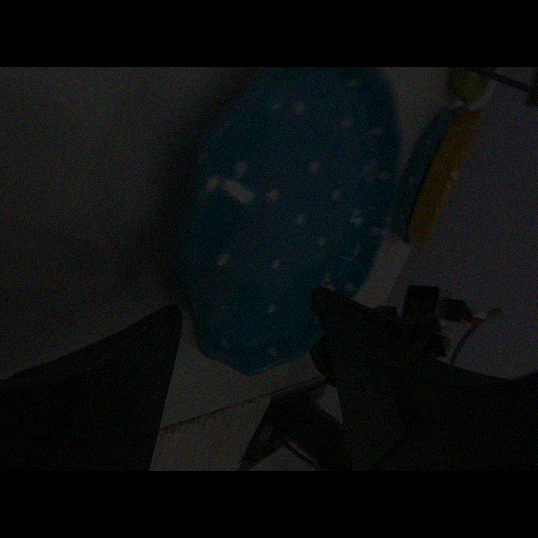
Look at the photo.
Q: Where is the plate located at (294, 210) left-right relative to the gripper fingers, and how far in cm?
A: 2.4 centimetres right to line up with the plate located at (294, 210).
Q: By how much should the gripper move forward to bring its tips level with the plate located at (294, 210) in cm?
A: About 8.9 centimetres along the axis.
